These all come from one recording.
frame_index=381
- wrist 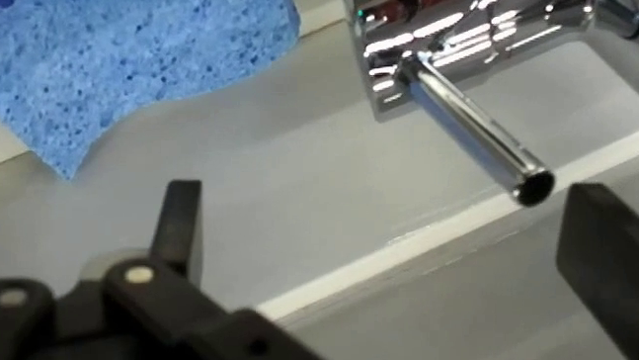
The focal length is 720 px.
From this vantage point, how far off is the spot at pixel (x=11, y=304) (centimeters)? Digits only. 10.4
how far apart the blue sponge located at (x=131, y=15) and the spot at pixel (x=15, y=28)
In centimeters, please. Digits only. 3.8
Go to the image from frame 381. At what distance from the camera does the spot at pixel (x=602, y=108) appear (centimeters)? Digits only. 26.3
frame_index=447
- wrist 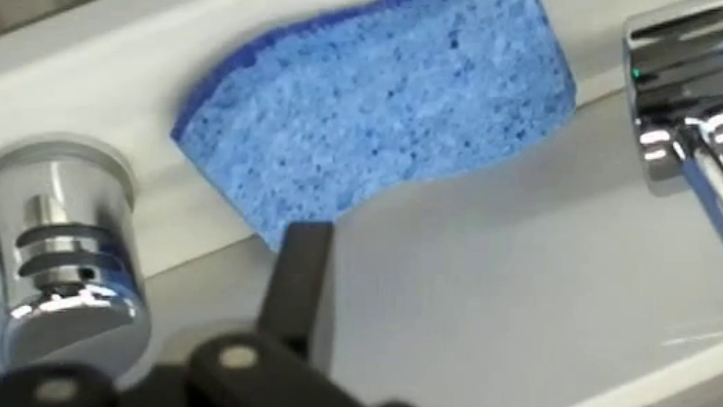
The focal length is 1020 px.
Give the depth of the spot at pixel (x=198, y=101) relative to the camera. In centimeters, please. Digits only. 27.6
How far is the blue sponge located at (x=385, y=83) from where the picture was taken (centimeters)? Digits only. 28.8
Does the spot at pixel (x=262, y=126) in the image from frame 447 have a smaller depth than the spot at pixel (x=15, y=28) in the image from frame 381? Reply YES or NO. NO
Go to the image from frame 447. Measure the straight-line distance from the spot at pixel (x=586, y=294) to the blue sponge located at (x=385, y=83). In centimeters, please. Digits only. 8.4
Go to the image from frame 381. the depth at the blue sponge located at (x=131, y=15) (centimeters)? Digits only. 22.9
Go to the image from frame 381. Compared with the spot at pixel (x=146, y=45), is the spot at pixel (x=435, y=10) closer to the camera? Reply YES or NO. YES
